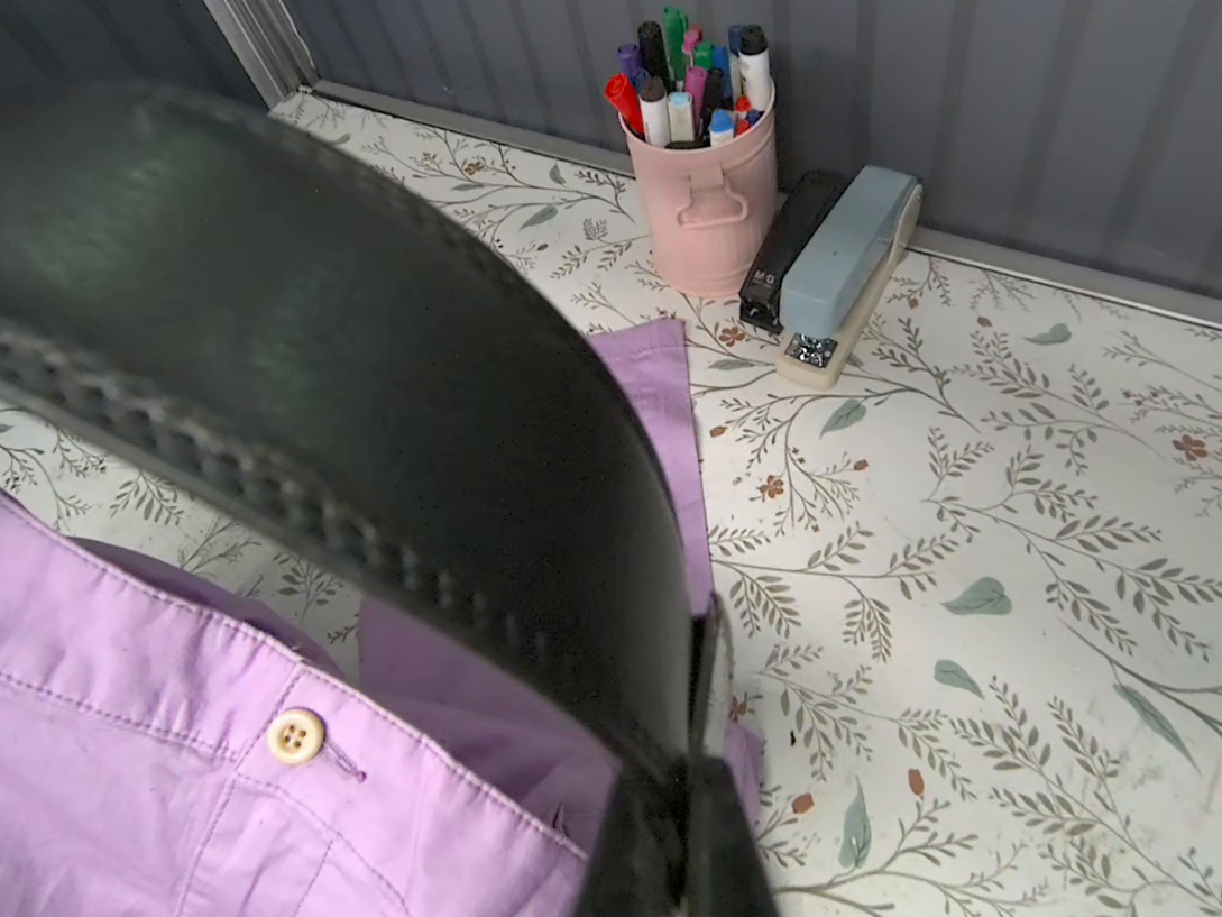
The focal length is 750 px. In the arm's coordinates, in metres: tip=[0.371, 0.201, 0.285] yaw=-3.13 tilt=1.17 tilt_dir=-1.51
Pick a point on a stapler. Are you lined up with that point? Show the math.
Stapler: pixel (841, 271)
Going straight down, the gripper lands at: (687, 801)
Gap right in the picture ≈ 0.064 m
Gap up in the picture ≈ 0.293 m
Picture right, in the arm's axes = (cos(yaw), sin(yaw)) = (cos(-3.13), sin(-3.13)) = (-1.000, -0.012)
Picture up, in the arm's axes = (-sin(yaw), cos(yaw)) = (0.012, -1.000)
Move = gap right × picture right + gap up × picture up = 0.064 × (-1.000, -0.012) + 0.293 × (0.012, -1.000) = (-0.060, -0.294) m
Target = tip + move = (0.371, 0.201) + (-0.060, -0.294) = (0.311, -0.093) m
Length of the move = √((-0.060)² + (-0.294)²) = 0.300 m
Lined up (within 0.02 m)? 0.300 ≥ 0.02, so no
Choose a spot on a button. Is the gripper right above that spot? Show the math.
Button: pixel (295, 739)
Going straight down, the gripper lands at: (687, 801)
Gap right in the picture ≈ -0.129 m
Gap up in the picture ≈ 0.042 m
Picture right, in the arm's axes = (cos(yaw), sin(yaw)) = (cos(-3.13), sin(-3.13)) = (-1.000, -0.012)
Picture up, in the arm's axes = (-sin(yaw), cos(yaw)) = (0.012, -1.000)
Move = gap right × picture right + gap up × picture up = -0.129 × (-1.000, -0.012) + 0.042 × (0.012, -1.000) = (0.130, -0.040) m
Target = tip + move = (0.371, 0.201) + (0.130, -0.040) = (0.501, 0.161) m
Length of the move = √(0.130² + (-0.040)²) = 0.136 m
Lined up (within 0.02 m)? 0.136 ≥ 0.02, so no
